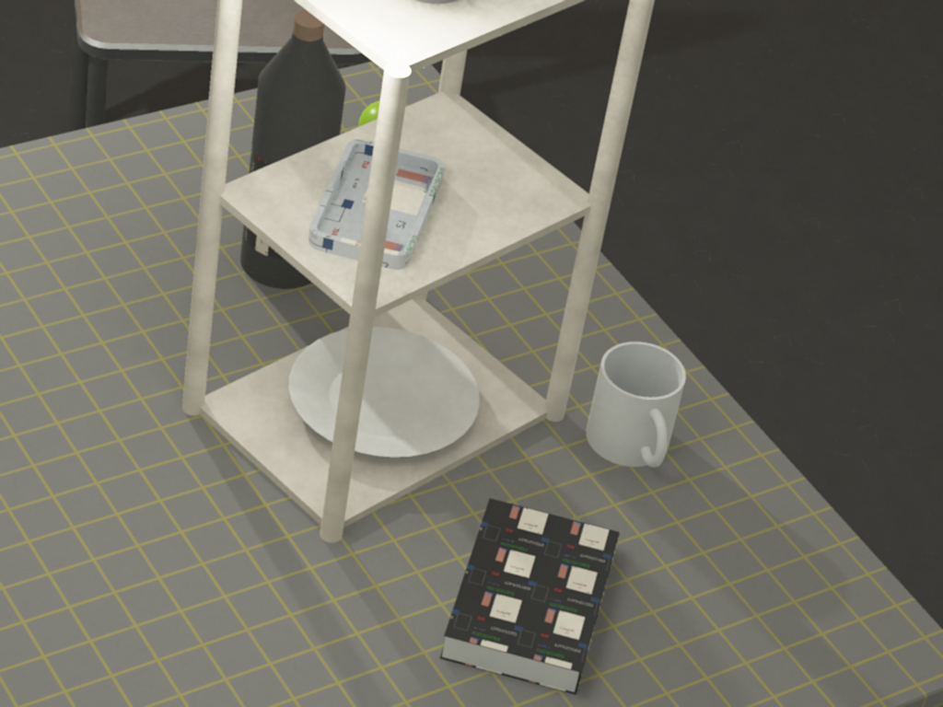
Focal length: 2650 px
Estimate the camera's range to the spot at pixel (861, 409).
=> 4.19 meters
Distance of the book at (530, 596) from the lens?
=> 2.44 meters
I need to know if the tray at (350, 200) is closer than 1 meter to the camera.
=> No
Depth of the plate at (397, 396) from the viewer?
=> 2.65 meters
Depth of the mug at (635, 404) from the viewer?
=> 2.59 meters
